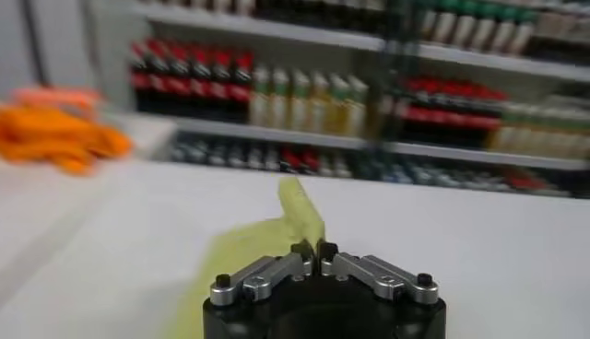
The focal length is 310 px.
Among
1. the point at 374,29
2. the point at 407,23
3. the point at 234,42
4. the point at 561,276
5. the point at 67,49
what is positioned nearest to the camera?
the point at 561,276

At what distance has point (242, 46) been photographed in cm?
129.2

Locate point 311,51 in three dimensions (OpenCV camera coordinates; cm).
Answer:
(6.9, -53.7, 132.5)

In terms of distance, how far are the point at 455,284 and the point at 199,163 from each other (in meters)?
0.971

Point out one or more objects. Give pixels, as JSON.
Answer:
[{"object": "yellow-green fabric", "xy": [268, 241]}]

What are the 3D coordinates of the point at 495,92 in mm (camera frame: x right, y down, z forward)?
(800, -326, 1203)

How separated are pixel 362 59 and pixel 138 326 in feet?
4.017

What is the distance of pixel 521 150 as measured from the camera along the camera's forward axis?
1248 millimetres

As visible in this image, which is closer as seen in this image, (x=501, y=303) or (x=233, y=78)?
(x=501, y=303)

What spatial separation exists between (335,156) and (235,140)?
452mm

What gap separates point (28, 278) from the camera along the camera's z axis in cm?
33.9

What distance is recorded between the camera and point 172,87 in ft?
3.455

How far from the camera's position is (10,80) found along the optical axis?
5.071 ft

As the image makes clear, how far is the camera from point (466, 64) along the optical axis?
4.554ft

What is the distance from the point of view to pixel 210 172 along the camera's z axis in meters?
0.617

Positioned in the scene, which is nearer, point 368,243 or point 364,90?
point 368,243

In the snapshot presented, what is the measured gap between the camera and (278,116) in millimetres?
1125

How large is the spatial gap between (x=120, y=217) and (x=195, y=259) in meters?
0.150
